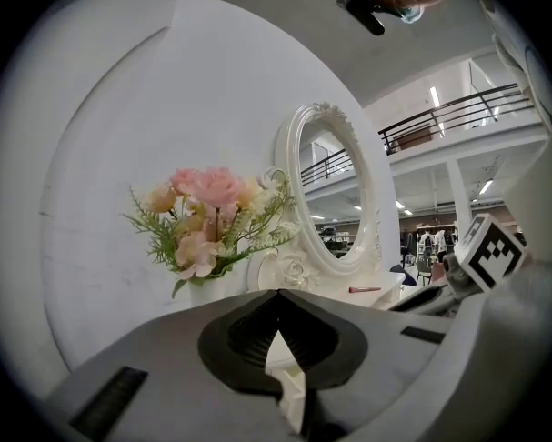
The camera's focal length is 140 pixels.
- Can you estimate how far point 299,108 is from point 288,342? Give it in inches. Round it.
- Around 22 inches.
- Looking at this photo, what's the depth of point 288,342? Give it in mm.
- Around 87 millimetres.
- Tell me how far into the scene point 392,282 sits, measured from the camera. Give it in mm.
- Around 414 millimetres.
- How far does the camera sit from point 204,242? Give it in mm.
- Around 119 millimetres.
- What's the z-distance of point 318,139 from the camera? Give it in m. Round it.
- Around 0.49 metres.
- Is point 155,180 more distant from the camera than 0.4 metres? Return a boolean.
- False
